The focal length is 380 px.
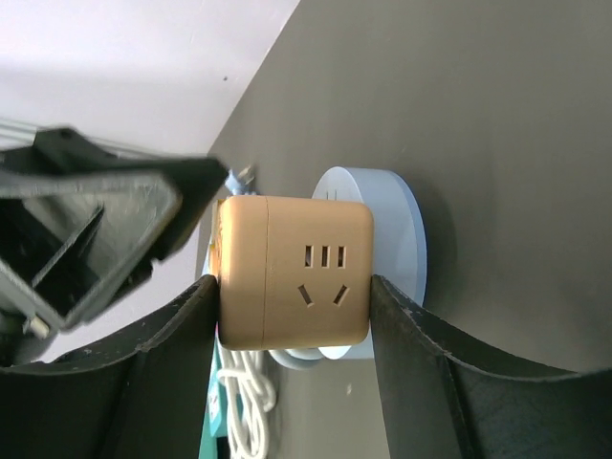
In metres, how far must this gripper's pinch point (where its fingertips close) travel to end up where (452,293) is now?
0.081

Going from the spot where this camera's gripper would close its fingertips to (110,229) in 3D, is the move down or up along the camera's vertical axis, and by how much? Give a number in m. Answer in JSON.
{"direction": "up", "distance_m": 0.022}

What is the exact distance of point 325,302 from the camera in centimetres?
13.0

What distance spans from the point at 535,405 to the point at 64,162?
228 millimetres

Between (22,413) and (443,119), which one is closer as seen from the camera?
(22,413)

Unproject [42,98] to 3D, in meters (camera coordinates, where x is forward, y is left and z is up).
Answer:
(0.650, 0.463, 0.237)

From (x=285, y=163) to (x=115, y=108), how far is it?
45.3 cm

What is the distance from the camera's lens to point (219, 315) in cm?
12.6

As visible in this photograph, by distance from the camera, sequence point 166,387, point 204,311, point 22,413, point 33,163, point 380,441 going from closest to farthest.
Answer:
1. point 22,413
2. point 166,387
3. point 204,311
4. point 33,163
5. point 380,441

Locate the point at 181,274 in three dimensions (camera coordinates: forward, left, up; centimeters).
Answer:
(81.9, 27.3, -9.2)

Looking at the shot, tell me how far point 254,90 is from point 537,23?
457mm

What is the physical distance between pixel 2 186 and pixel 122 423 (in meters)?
0.140

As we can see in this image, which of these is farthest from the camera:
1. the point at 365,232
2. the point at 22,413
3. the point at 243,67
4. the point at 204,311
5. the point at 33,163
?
the point at 243,67

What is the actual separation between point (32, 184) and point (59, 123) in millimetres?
719

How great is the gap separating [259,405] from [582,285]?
0.875ft

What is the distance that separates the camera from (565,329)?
132mm

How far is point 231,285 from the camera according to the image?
0.408 ft

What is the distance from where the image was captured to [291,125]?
0.404m

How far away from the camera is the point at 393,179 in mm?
189

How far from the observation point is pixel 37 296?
157 mm

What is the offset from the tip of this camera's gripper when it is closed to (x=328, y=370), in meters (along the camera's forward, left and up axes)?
(0.120, -0.020, -0.079)

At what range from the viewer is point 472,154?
180 millimetres

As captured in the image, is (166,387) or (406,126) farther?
(406,126)

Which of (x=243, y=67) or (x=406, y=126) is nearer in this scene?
(x=406, y=126)

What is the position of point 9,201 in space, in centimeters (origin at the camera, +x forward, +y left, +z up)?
(16.3, 13.1, 1.4)

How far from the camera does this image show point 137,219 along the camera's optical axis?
0.490 ft

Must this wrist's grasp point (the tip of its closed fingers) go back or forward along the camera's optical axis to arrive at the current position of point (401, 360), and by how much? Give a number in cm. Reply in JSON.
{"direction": "back", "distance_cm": 5.3}
